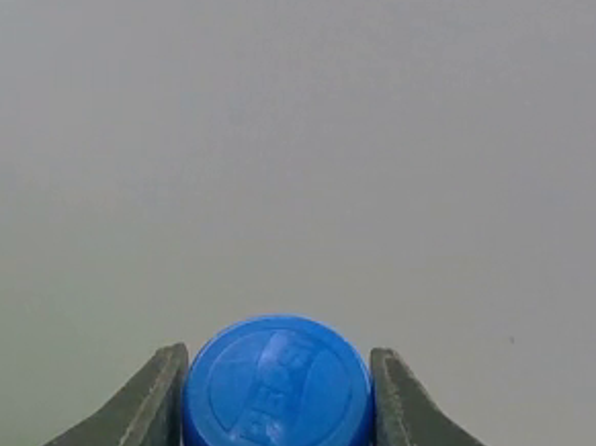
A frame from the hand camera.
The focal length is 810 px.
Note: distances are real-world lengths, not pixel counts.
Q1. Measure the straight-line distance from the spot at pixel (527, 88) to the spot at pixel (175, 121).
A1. Roughly 26.5 centimetres in a straight line.

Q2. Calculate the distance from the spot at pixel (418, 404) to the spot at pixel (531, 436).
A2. About 59.0 centimetres.

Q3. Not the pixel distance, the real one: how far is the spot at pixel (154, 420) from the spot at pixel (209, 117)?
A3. Looks like 52.1 centimetres.

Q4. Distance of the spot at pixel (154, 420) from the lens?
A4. The spot at pixel (154, 420) sits about 10.7 centimetres away.

